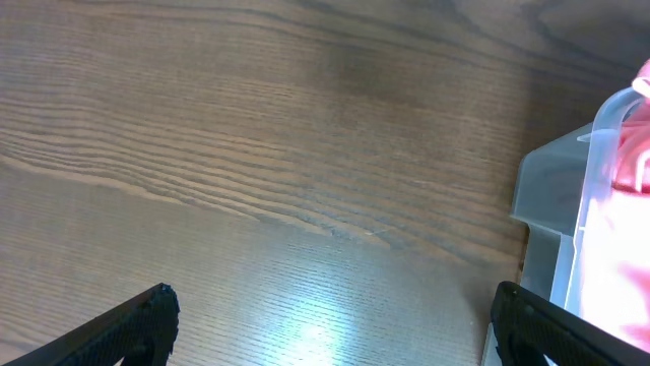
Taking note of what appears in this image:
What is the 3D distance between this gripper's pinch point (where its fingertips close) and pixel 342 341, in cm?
26.4

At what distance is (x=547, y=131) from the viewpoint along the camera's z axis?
1.040ft

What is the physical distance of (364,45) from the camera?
1.110ft

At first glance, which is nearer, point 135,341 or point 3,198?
point 135,341

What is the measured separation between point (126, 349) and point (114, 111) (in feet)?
1.196

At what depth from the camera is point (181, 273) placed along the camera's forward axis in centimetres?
34.9

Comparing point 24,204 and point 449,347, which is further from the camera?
point 24,204

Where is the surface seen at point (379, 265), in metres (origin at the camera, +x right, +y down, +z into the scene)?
(0.052, 0.081, 0.328)

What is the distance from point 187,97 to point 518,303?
36.2cm

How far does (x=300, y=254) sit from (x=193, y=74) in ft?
0.736

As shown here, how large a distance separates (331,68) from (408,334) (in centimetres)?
27.8

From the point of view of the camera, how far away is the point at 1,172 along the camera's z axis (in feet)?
1.230

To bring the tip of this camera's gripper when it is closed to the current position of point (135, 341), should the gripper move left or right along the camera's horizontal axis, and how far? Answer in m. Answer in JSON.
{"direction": "left", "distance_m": 0.045}

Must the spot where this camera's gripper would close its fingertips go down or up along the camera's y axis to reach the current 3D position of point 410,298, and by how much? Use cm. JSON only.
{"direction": "down", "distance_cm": 7.9}

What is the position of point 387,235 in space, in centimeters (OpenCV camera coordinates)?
(6.0, 5.1, 32.8)

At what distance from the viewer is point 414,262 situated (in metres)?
0.325

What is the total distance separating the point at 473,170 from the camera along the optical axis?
322 mm

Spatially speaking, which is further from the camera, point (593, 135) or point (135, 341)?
point (593, 135)

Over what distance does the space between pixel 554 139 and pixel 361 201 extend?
0.196 m

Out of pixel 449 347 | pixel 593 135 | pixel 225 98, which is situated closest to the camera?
pixel 593 135

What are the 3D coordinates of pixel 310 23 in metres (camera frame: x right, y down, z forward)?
(-0.017, -0.168, 0.345)

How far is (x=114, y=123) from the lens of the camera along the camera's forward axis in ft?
1.192

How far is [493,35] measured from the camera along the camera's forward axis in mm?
326

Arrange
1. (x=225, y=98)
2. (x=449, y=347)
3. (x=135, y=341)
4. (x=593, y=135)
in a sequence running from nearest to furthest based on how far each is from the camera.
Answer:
(x=135, y=341), (x=593, y=135), (x=449, y=347), (x=225, y=98)

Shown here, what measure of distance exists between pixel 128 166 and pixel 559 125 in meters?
0.446

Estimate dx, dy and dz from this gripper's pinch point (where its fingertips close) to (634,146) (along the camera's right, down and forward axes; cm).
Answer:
(19.3, -5.7, 10.8)

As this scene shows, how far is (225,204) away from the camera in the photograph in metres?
0.347
